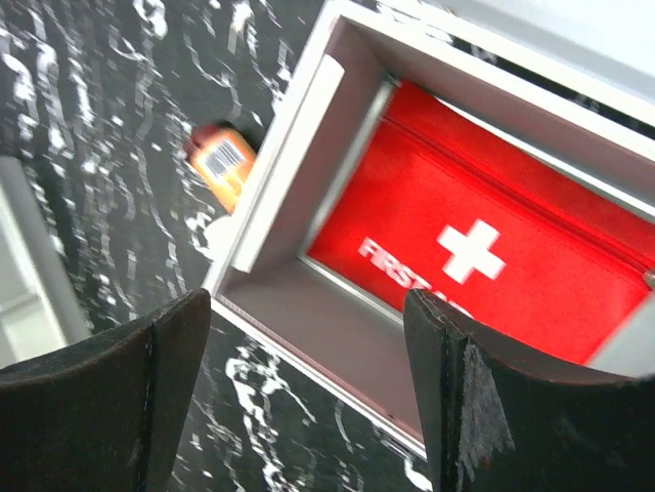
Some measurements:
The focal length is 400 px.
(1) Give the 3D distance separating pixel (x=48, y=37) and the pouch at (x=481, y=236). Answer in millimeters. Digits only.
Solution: 421
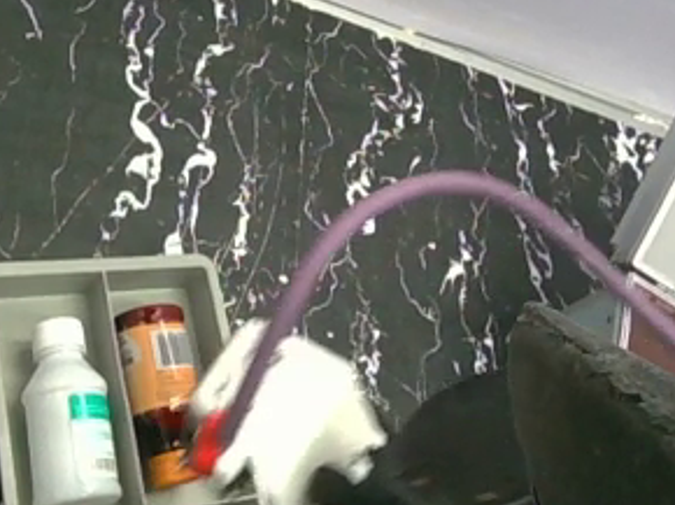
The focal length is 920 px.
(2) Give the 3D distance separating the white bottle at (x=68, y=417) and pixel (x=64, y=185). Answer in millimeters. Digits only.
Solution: 169
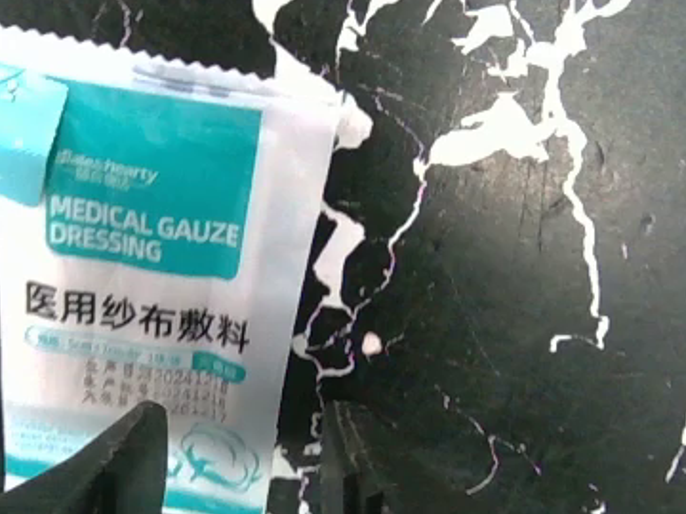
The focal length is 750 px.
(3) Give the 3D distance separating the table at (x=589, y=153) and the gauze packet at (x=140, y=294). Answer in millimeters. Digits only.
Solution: 83
